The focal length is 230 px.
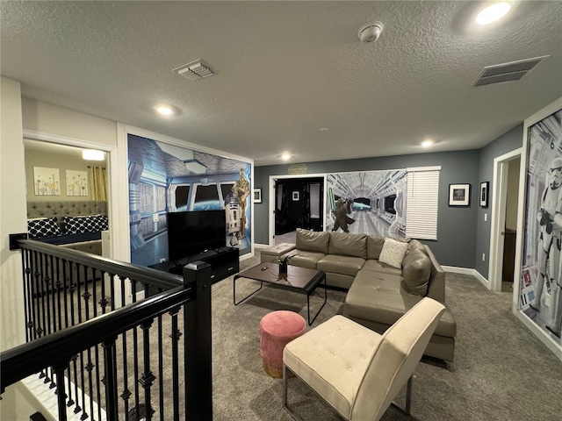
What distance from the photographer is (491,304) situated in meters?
3.18

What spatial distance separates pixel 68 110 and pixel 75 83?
2.74 feet

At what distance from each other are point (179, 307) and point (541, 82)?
3212mm

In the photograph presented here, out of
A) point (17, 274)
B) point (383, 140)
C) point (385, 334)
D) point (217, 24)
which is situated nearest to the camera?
point (385, 334)

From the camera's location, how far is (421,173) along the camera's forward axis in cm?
491

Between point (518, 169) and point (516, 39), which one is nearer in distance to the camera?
point (516, 39)

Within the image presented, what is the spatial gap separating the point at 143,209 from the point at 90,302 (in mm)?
1644

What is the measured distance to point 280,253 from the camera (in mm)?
4141

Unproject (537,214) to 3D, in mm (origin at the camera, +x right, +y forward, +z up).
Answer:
(2888, 2562, -44)

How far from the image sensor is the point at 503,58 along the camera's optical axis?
1.63 meters

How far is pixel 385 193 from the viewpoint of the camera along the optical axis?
17.3ft

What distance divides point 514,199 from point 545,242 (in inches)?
87.7

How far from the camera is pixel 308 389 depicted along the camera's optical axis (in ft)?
5.93

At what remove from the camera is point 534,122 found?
263cm

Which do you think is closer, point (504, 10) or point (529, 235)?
point (504, 10)

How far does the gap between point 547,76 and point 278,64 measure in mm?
2205

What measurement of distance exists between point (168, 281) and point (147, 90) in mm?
1981

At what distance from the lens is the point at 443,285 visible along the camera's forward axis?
2299 millimetres

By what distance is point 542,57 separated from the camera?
1.62 m

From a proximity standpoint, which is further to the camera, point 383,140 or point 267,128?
point 383,140

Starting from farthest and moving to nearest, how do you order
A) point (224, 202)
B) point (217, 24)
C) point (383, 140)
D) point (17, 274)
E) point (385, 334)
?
point (224, 202) → point (383, 140) → point (17, 274) → point (217, 24) → point (385, 334)

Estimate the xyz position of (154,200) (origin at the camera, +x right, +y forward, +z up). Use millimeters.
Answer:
(-1978, 3553, 157)

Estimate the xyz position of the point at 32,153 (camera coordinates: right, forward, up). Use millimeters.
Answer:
(-5274, 4828, 1200)
